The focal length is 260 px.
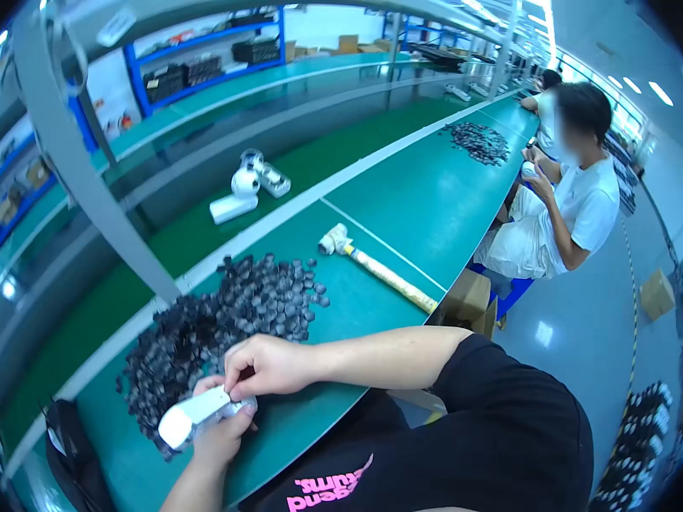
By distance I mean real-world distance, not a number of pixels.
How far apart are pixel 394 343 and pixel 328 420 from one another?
0.524ft

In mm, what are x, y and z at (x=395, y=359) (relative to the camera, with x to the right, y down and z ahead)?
(72, 136, 321)

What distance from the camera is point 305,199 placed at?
596mm

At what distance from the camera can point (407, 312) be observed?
17.57 inches

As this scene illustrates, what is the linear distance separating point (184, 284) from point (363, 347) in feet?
1.19

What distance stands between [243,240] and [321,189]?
0.23m

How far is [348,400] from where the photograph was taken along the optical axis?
0.36 metres

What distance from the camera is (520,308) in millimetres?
1216

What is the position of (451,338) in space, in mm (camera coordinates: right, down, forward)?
(164, 122, 352)

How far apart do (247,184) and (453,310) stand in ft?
3.37

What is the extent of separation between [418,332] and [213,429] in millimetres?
296

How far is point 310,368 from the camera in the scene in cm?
28.9

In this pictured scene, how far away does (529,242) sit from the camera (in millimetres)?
891

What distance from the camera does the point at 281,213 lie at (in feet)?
1.88

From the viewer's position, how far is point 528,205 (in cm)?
106.0

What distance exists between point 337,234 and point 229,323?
258 millimetres

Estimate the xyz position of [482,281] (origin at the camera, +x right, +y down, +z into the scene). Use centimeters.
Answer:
(65.1, 11.2, 108.1)

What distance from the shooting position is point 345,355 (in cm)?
30.7
